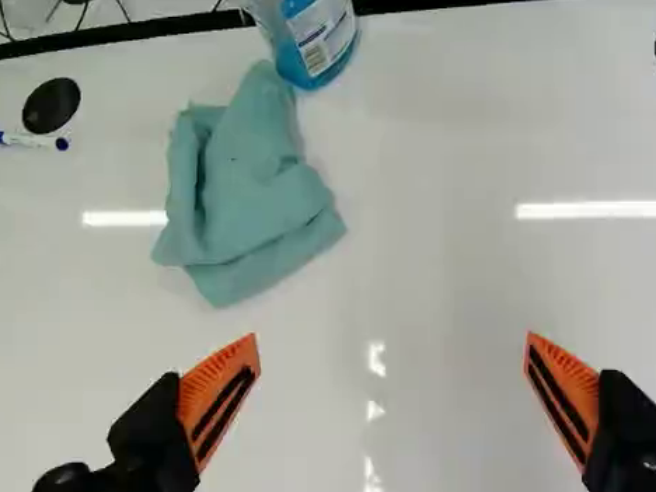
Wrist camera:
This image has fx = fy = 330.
Question: Pixel (283, 124): more than 900 millimetres from the lens or not? Answer yes or no.
Answer: No

Question: Please report the distance between the lens and pixel (452, 60). Tell me briefly.
Answer: The camera sees pixel (452, 60) at a depth of 408 millimetres.

Question: How much distance separates the camera from pixel (529, 394)? Tell me briefly.
Answer: Relative to the camera, pixel (529, 394) sits at a depth of 281 millimetres.

Question: Give me the direct distance from pixel (380, 262) to pixel (452, 60). Tell me briefly.
Answer: Pixel (380, 262) and pixel (452, 60) sit about 272 millimetres from each other.

